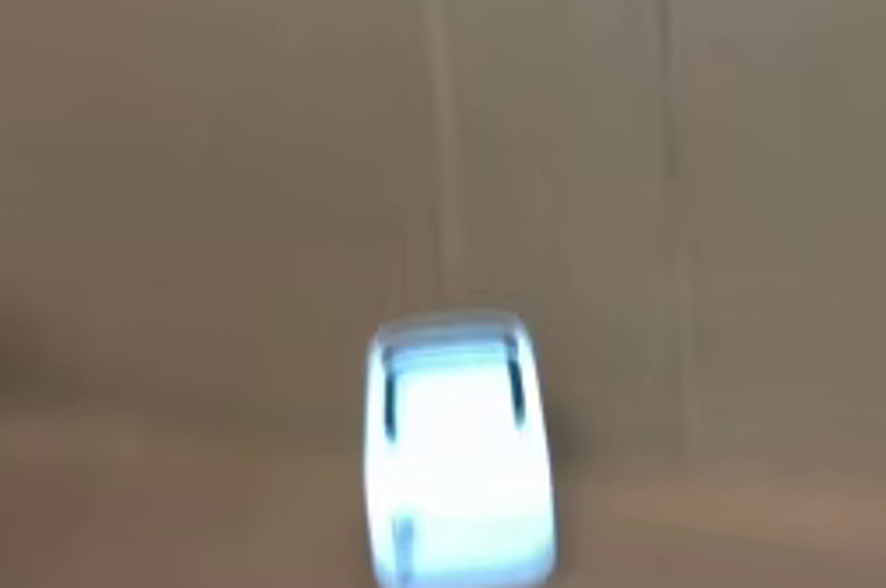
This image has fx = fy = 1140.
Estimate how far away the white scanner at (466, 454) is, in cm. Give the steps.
True span ≈ 8.8 cm
Edges: (367, 463), (548, 448)
Span in the image = √((548 − 367)² + (463 − 448)²) = 182 px
Distance = focal length × true span / span in the image = 1140 × 8.8 / 182 = 55.1 cm
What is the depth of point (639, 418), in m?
0.68
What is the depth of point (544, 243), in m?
0.67
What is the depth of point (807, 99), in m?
0.60
